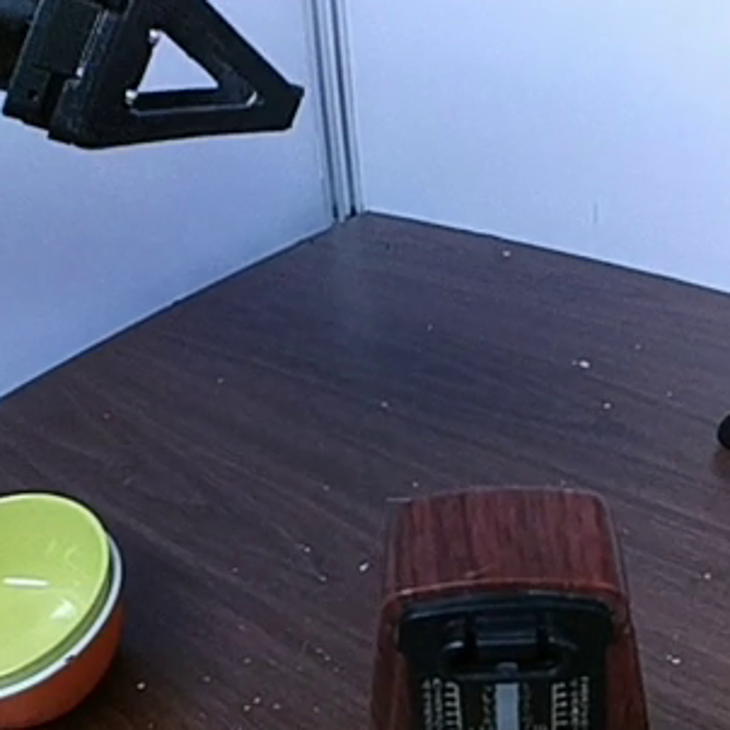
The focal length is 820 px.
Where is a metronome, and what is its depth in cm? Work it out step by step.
Location: (508, 690)
Opposite edges: (378, 659), (634, 637)
Apparent span = sqrt((634 - 378)^2 + (659 - 637)^2) = 257 px
Actual span ≈ 4.0 cm
Depth = focal length * actual span / apparent span = 820 * 4.0 / 257 = 12.8 cm
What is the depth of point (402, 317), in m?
0.639
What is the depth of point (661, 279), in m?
0.688
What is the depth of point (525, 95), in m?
0.704
